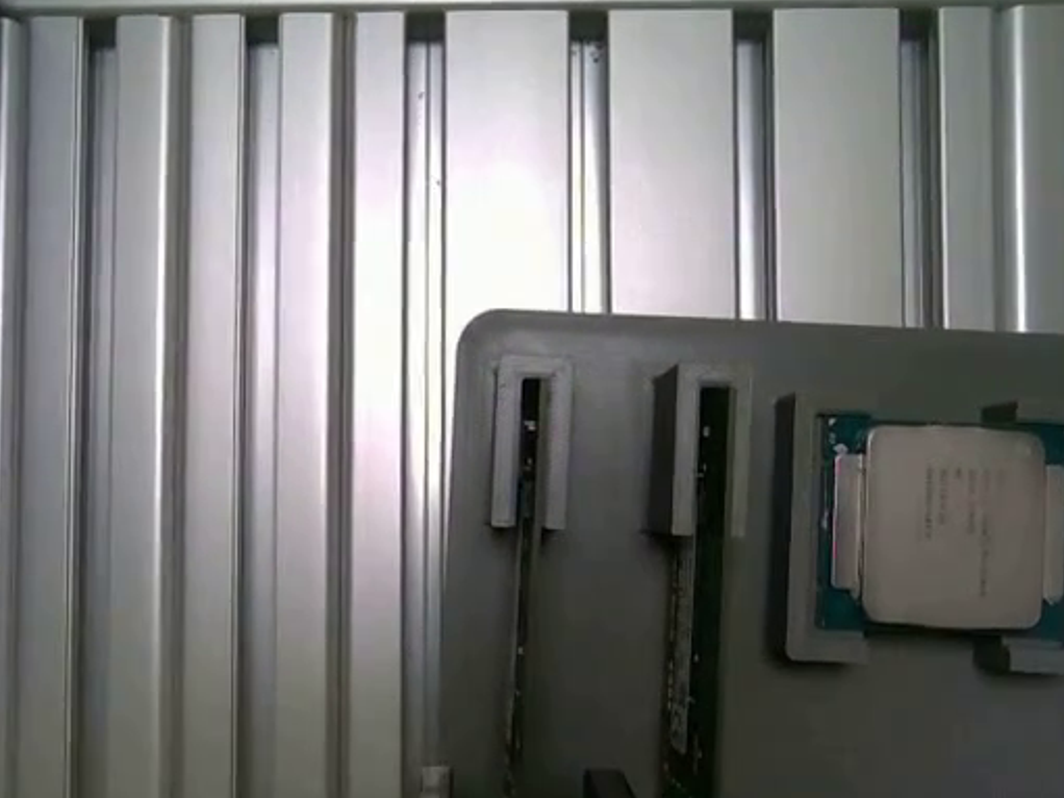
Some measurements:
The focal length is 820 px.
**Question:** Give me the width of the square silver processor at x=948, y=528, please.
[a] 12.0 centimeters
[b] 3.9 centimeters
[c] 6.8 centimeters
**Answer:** [b] 3.9 centimeters

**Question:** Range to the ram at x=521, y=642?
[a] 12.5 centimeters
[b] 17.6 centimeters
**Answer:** [b] 17.6 centimeters

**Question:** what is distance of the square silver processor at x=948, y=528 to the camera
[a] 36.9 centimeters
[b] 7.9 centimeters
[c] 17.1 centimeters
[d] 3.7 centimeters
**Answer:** [c] 17.1 centimeters

